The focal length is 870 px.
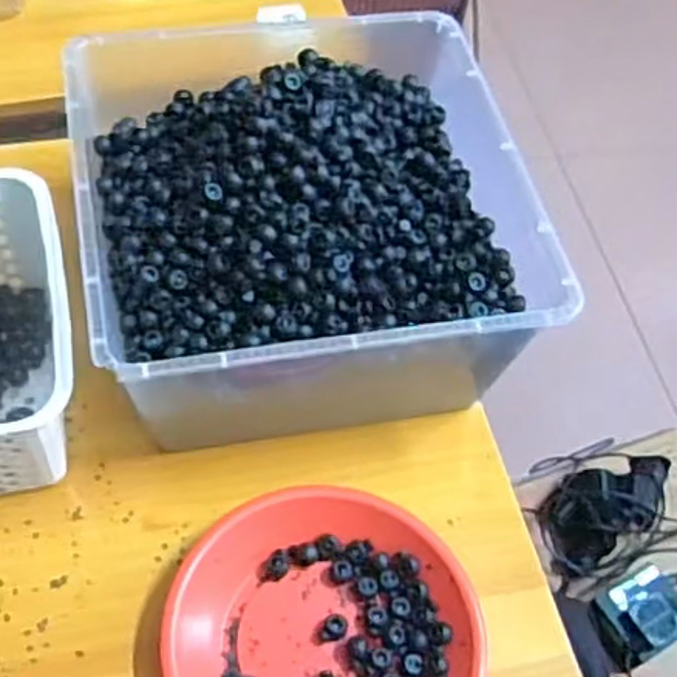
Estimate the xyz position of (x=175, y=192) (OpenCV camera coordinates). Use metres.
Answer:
(-0.111, -0.099, 0.594)

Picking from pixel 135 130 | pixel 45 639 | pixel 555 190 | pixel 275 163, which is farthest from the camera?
pixel 555 190

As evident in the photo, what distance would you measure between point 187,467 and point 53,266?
0.167 metres

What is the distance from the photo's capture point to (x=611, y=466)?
3.029ft

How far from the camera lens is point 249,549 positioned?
0.562 m

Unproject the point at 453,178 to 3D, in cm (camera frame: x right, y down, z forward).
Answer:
(8.6, -12.0, 66.6)

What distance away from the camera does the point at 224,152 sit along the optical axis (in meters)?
0.588

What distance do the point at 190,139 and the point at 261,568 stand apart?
0.304m

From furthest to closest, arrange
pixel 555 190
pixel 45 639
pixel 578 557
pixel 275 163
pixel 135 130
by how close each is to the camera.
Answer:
1. pixel 555 190
2. pixel 578 557
3. pixel 135 130
4. pixel 275 163
5. pixel 45 639

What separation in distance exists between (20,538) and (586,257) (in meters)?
1.098

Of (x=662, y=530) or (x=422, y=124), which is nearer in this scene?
(x=422, y=124)

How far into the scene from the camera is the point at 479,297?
0.587 m

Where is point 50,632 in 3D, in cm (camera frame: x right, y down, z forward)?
(-18.1, 18.5, 52.7)

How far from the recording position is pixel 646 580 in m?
0.835

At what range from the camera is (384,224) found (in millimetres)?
611

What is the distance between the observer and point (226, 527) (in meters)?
0.555

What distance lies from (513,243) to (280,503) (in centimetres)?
24.0

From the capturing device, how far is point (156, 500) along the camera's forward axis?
58.6 cm

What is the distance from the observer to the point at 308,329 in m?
0.571

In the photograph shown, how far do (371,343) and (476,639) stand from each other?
0.196 m

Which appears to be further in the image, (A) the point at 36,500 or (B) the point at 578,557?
(B) the point at 578,557

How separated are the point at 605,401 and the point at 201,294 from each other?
38.07 inches
